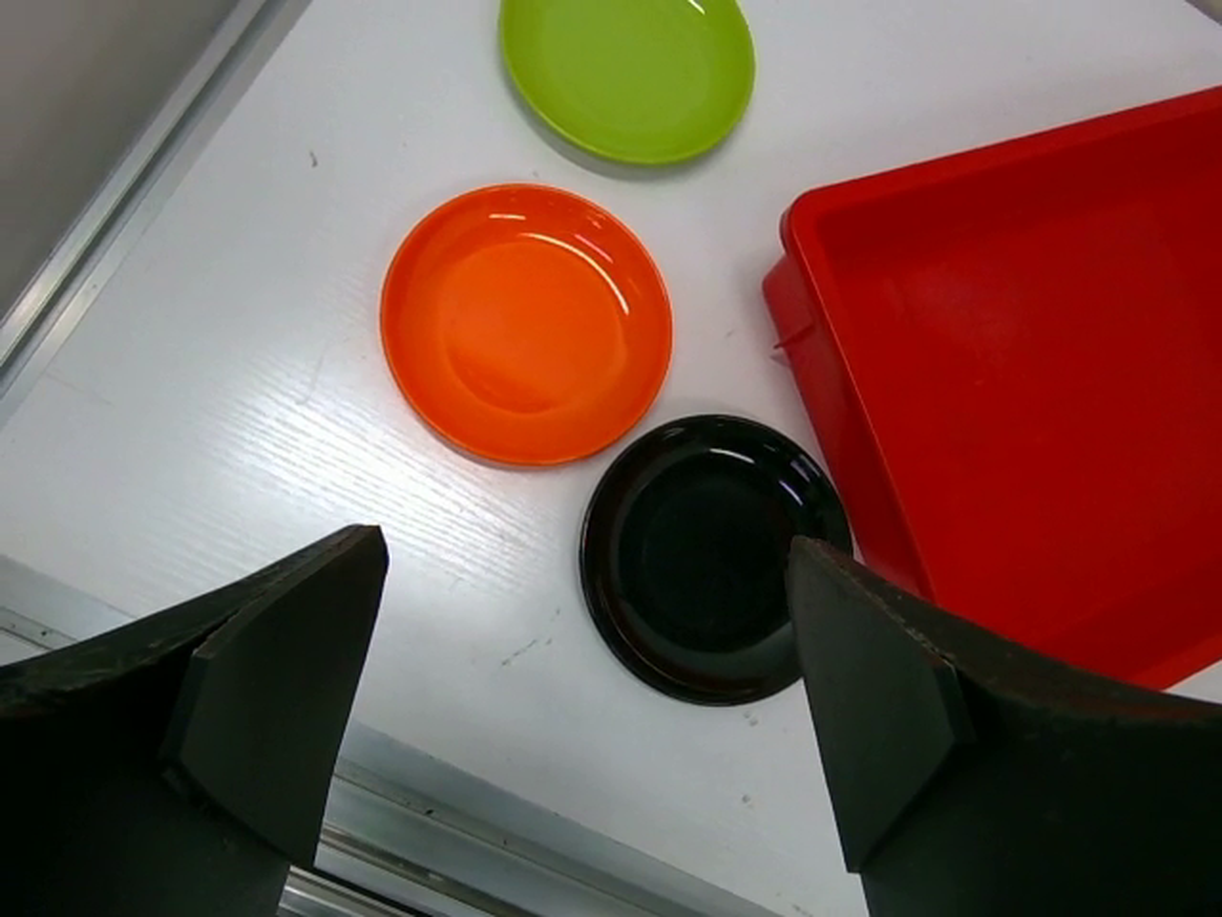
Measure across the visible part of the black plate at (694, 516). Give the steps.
True span ≈ 14.5 cm
Opposite edges: (654, 686), (761, 427)
Apparent span = √((761 - 654)² + (686 - 427)²) = 280 px
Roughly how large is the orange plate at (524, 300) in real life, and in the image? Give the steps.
True span ≈ 14.8 cm
Opposite edges: (382, 325), (669, 325)
Apparent span = 669 - 382 = 287 px
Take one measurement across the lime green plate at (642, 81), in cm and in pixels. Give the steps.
True span ≈ 14.1 cm
Opposite edges: (514, 82), (753, 82)
Apparent span = 753 - 514 = 239 px
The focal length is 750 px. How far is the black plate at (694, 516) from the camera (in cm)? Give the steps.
Distance from the camera = focal length × true span / apparent span = 750 × 14.5 / 280 = 38.8 cm
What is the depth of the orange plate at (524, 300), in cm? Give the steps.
Distance from the camera = focal length × true span / apparent span = 750 × 14.8 / 287 = 38.7 cm
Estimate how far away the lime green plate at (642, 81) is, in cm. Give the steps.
Distance from the camera = focal length × true span / apparent span = 750 × 14.1 / 239 = 44.2 cm
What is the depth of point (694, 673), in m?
0.377
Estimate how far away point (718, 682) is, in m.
0.379
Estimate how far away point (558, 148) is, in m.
0.419
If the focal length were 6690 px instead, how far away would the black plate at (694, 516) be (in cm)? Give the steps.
Distance from the camera = focal length × true span / apparent span = 6690 × 14.5 / 280 = 346.4 cm
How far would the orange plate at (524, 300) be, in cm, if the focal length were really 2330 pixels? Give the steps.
Distance from the camera = focal length × true span / apparent span = 2330 × 14.8 / 287 = 120.2 cm
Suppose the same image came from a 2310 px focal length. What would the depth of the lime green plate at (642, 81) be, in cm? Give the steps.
Distance from the camera = focal length × true span / apparent span = 2310 × 14.1 / 239 = 136.3 cm
